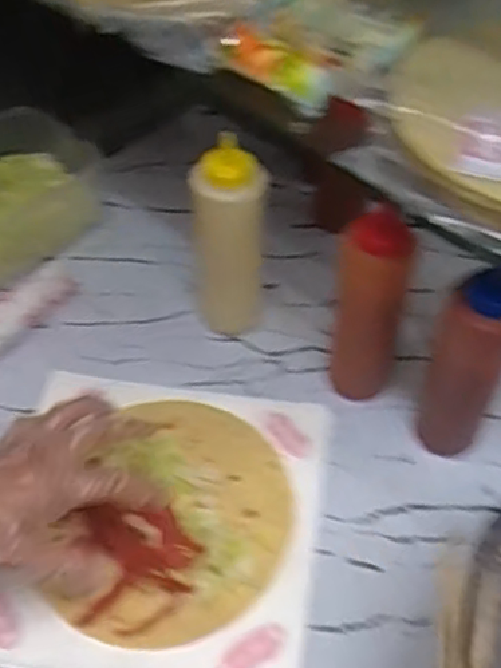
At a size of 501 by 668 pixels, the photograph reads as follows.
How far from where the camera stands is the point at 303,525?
0.62m

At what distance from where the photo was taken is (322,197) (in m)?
0.85

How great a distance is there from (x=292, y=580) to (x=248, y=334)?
0.26 meters

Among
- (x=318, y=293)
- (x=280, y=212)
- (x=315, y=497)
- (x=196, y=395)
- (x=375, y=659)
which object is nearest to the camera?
(x=375, y=659)

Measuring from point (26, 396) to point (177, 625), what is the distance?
0.861 feet

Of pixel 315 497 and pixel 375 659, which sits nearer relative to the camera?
pixel 375 659

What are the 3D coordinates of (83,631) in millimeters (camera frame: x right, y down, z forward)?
(-122, 218, 563)

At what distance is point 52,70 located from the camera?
87.9cm

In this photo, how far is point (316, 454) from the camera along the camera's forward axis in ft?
2.18

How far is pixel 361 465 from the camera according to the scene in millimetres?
658

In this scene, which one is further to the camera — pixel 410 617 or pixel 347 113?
pixel 410 617

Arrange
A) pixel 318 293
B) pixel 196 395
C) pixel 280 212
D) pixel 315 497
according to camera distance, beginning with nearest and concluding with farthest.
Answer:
pixel 315 497 → pixel 196 395 → pixel 318 293 → pixel 280 212

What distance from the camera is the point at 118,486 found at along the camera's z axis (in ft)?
1.78

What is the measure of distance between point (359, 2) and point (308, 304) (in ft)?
0.99

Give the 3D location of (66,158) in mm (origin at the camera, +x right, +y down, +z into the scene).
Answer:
(-201, -192, 852)

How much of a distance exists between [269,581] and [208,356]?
0.24m

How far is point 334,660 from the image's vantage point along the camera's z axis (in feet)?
1.80

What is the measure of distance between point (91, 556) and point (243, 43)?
0.39 m

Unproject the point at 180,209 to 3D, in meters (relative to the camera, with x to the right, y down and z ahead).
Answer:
(-0.079, -0.142, 0.876)

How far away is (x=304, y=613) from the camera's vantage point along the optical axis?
1.869 ft

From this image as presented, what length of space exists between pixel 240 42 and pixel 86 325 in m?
0.33

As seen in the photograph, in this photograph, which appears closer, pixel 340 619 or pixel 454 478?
pixel 340 619

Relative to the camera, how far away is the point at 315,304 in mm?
776
